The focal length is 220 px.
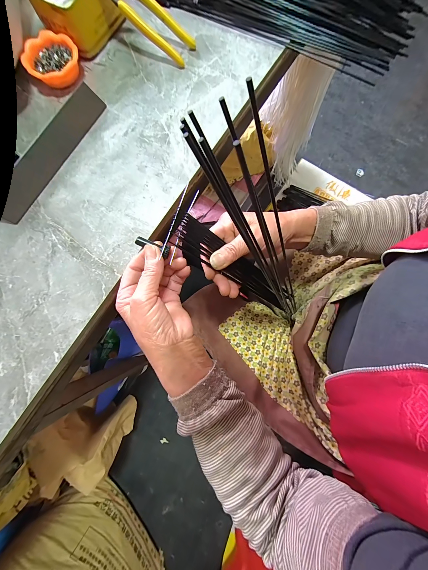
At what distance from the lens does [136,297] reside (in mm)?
228

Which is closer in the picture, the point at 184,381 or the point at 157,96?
the point at 184,381

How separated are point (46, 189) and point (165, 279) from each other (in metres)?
0.211

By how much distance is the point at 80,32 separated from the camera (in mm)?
330

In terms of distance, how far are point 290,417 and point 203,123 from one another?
48.5cm

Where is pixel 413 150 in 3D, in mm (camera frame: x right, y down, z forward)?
(1115, -751, 1249)

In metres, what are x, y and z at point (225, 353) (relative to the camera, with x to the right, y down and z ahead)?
(0.021, 0.128, 0.418)

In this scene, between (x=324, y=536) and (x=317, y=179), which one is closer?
(x=324, y=536)

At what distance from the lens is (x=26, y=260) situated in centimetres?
29.3

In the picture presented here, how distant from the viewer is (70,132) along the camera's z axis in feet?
1.054

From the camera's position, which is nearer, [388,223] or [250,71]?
[388,223]

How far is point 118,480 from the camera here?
0.924m

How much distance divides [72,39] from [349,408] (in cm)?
60.9

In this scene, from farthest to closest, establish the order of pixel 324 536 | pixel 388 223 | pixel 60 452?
pixel 60 452 > pixel 388 223 > pixel 324 536

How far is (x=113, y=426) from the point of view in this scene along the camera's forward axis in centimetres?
71.3

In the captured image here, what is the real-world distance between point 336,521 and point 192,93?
20.87 inches

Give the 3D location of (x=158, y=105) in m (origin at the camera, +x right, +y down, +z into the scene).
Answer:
(-0.084, -0.274, 0.340)

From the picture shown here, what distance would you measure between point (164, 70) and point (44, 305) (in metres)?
0.394

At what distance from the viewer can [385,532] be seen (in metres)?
0.160

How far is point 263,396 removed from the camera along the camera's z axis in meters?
0.398

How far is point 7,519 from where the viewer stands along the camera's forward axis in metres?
0.642

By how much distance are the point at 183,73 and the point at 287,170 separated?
0.788 meters

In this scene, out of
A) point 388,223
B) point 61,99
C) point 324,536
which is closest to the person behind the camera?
point 324,536
